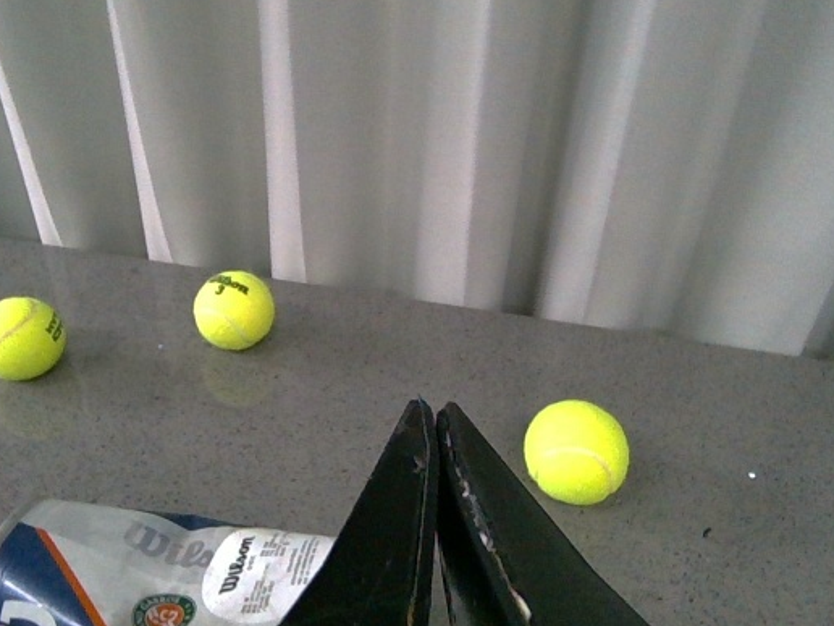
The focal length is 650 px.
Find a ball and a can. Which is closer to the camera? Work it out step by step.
Ball: pixel (576, 448), depth: about 40.9 cm
Can: pixel (123, 589), depth: about 27.0 cm
Comparison: 27.0 < 40.9
Answer: can
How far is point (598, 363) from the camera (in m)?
0.580
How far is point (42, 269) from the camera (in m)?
0.691
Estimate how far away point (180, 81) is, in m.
0.600
